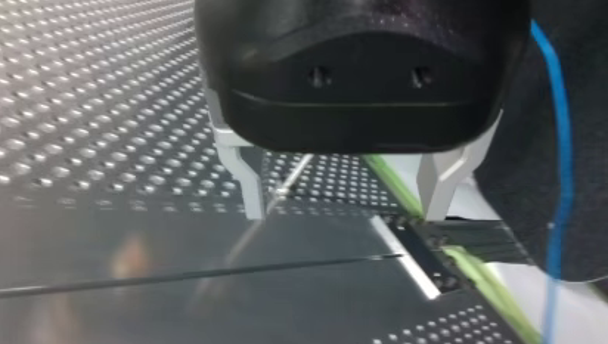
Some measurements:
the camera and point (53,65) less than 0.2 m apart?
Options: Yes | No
No
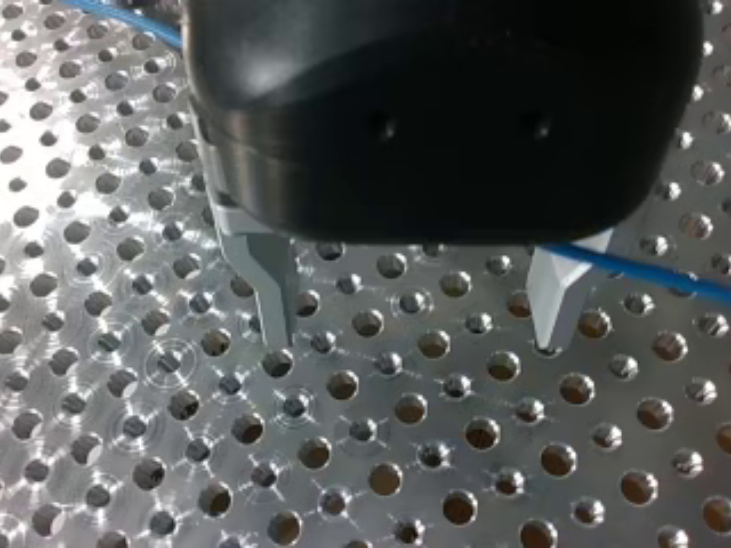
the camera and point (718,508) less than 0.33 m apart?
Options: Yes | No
Yes
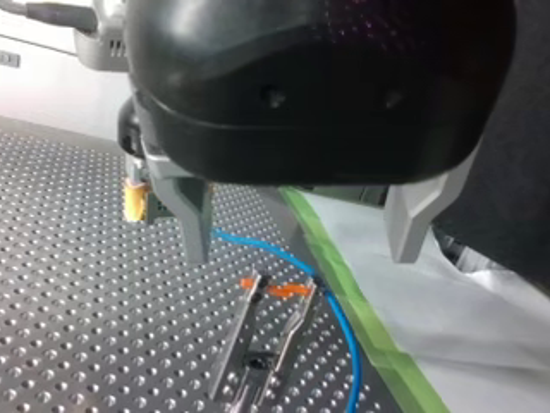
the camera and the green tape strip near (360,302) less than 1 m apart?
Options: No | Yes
Yes
